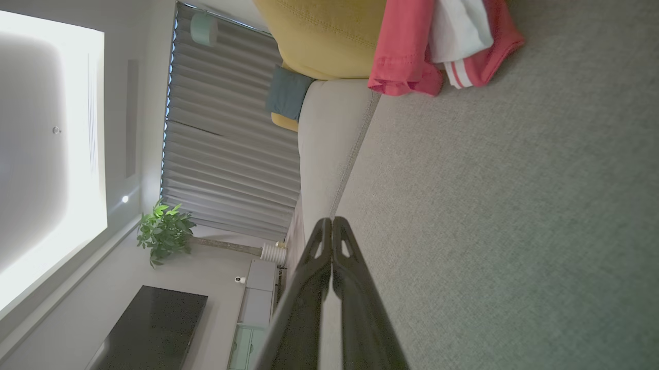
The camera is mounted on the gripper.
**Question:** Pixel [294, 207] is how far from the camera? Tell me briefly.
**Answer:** Depth: 4.22 metres.

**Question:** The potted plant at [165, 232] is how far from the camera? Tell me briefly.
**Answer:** Depth: 3.18 metres.

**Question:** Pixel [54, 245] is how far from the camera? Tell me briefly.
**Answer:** Depth: 2.61 metres.

